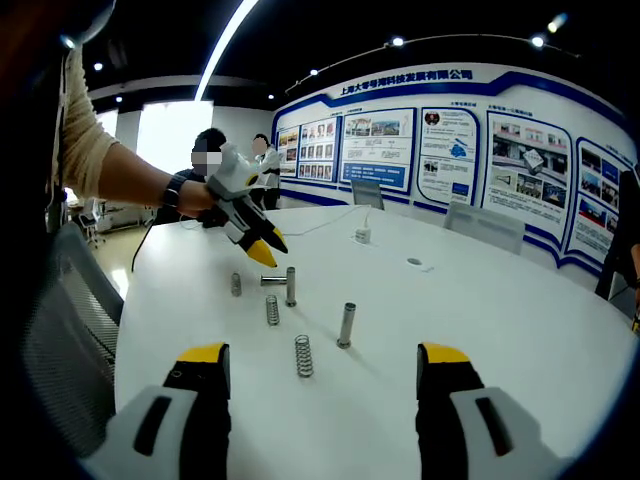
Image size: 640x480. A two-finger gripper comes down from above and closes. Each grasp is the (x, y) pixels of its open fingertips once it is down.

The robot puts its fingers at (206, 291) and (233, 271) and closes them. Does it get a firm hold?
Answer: No

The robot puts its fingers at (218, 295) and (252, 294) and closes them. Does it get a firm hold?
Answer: No

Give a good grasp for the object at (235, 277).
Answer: [[225, 287], [247, 285]]

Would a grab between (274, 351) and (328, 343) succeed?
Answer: No

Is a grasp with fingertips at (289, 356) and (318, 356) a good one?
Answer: Yes

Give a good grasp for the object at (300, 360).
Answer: [[285, 356], [320, 355]]

